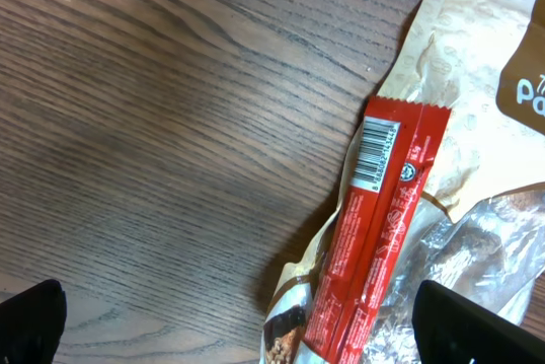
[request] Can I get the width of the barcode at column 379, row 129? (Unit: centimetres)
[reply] about 1.4 cm
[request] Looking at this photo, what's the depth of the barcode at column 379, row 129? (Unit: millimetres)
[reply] about 149 mm
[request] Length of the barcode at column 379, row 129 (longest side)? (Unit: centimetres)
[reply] about 3.3 cm
